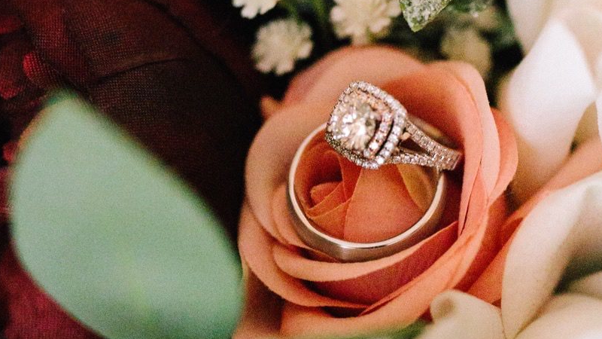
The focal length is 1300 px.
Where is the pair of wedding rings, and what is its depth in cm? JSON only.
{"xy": [373, 147], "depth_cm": 16.2}
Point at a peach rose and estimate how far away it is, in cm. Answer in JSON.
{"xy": [369, 205], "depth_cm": 16.8}
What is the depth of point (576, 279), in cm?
17.4
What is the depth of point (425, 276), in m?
0.16
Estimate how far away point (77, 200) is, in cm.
13.7
